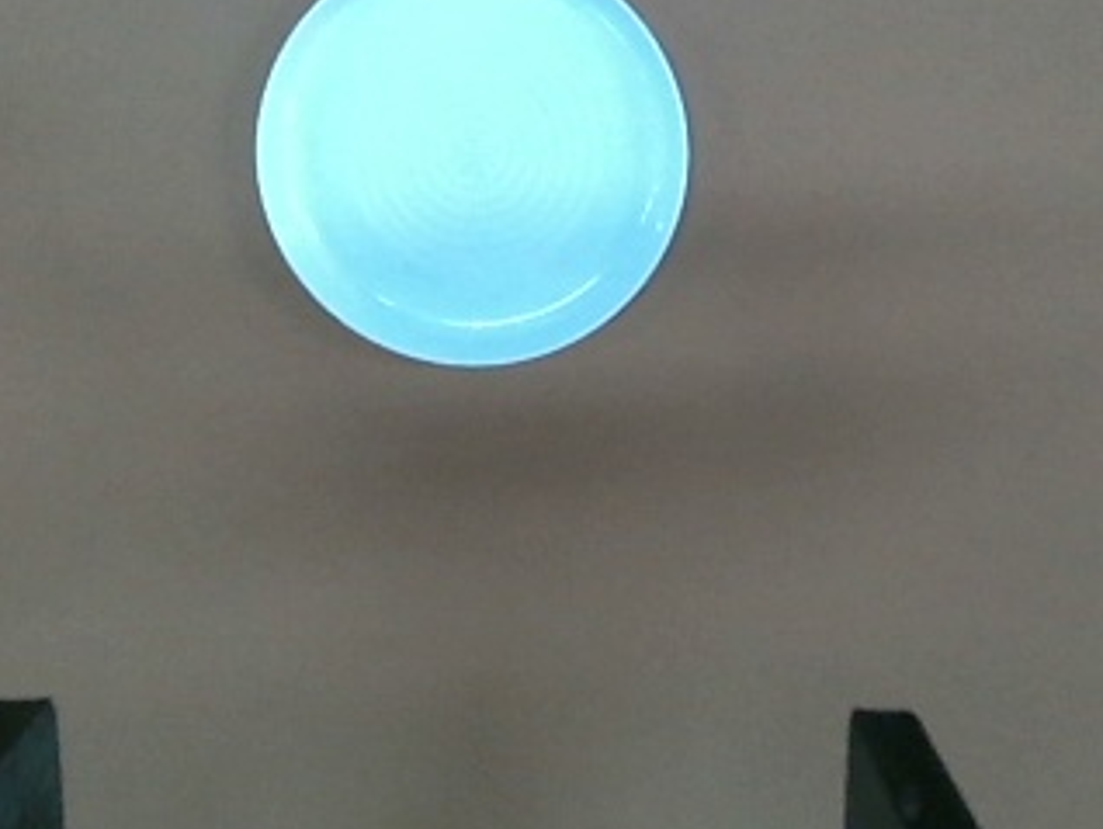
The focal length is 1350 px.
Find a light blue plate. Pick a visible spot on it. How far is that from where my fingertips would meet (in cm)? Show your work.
Where the fingertips would meet: pixel (468, 740), depth ~ 16.4 cm
Light blue plate: pixel (473, 123), depth ~ 58.3 cm
Forward = object depth - fingertip depth = 58.3 - 16.4 = 41.9 cm
Right of the fingertips ~ -2.5 cm
Down from the fingertips ~ -11.5 cm
Distance = sqrt(forward**2 + right**2 + down**2) = sqrt(41.9**2 + (-2.5)**2 + (-11.5)**2) = 43.5 cm
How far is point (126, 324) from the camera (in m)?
0.605
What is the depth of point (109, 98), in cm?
58.3
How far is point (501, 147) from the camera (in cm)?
58.6
